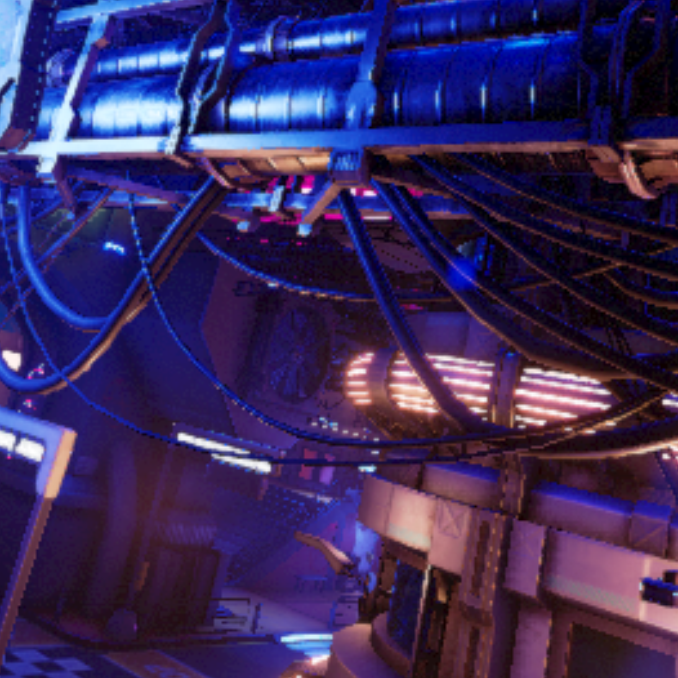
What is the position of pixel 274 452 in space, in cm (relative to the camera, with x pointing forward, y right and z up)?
(2941, -218, -349)

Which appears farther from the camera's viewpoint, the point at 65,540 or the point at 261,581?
the point at 261,581

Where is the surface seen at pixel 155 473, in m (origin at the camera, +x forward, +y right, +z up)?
(35.86, -7.49, -5.06)

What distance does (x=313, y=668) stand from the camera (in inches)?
549

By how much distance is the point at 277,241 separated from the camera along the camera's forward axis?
50250 millimetres

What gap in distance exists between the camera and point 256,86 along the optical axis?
30.1 feet

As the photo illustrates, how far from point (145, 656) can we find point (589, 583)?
24329 mm

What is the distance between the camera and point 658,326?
656cm

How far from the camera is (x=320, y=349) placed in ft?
116

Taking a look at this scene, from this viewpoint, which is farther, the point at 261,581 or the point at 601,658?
the point at 261,581

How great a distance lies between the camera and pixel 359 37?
31.1 ft

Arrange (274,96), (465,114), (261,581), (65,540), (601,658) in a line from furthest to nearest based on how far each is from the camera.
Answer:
1. (261,581)
2. (65,540)
3. (601,658)
4. (274,96)
5. (465,114)

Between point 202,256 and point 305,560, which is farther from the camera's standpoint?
point 305,560

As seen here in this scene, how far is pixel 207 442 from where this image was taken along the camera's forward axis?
103ft

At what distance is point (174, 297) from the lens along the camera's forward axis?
3185 centimetres

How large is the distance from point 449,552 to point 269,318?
22.3 metres

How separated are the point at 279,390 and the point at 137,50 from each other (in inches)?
880

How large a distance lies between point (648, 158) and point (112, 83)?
754cm

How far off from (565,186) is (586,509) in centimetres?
406

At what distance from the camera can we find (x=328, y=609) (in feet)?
150

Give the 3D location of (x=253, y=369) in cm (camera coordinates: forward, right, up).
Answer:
(3211, -320, -87)

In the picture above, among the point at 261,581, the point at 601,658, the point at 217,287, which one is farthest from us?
the point at 261,581

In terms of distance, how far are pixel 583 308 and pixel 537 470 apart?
213 cm
